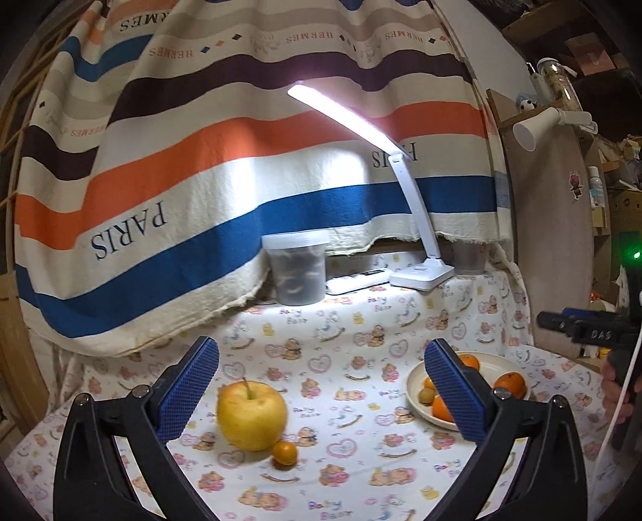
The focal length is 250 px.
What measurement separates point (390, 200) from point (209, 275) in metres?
0.362

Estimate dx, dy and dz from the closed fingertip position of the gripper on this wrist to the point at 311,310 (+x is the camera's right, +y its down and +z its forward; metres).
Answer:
(-0.011, 0.027, 0.220)

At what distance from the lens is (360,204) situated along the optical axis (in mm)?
388

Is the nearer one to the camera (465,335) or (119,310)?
(119,310)

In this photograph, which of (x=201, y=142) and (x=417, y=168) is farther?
(x=417, y=168)

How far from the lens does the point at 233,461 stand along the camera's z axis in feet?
0.680

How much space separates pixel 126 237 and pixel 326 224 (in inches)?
12.21

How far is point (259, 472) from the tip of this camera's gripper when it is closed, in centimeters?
21.0

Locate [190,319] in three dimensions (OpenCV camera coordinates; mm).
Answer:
(-169, 67, 286)

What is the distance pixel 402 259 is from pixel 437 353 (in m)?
0.429

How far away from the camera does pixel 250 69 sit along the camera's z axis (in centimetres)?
30.1

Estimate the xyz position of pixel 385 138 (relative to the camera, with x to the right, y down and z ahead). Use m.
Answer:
(0.094, -0.185, 0.309)

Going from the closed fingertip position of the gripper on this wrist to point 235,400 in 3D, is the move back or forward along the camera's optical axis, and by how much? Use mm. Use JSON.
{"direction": "forward", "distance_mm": 105}

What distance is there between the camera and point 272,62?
1.051 ft

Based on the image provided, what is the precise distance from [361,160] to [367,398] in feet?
1.252

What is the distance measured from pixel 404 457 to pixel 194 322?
1.000ft

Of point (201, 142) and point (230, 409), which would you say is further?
point (201, 142)

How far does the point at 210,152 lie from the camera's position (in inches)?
11.04

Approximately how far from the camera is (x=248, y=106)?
30.4cm

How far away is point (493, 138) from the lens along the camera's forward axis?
32.0 cm

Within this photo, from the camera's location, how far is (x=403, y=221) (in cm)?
46.4

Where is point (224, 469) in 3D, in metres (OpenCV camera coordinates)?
(-0.107, 0.227, 0.191)

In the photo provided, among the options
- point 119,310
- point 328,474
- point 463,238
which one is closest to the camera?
point 328,474

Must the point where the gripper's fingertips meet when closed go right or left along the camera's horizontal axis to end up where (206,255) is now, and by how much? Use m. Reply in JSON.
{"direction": "left", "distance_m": 0.146}

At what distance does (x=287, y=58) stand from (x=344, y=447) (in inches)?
23.63

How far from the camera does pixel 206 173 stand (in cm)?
28.3

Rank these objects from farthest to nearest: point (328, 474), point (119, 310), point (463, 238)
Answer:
point (463, 238) → point (119, 310) → point (328, 474)
